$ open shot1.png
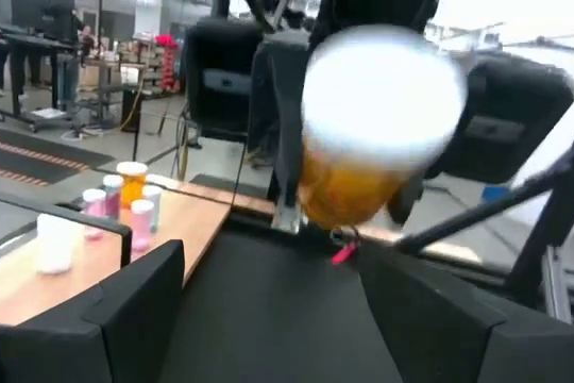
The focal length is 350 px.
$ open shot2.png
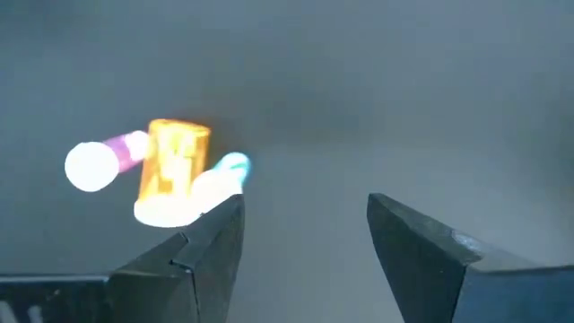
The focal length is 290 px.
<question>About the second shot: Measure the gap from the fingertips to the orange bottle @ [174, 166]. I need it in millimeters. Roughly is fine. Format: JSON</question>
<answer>{"result_mm": 127}</answer>
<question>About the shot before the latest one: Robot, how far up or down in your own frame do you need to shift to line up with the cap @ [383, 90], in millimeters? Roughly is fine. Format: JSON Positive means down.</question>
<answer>{"down_mm": -50}</answer>
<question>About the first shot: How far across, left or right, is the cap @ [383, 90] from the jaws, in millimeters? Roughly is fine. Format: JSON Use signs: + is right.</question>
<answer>{"right_mm": 30}</answer>
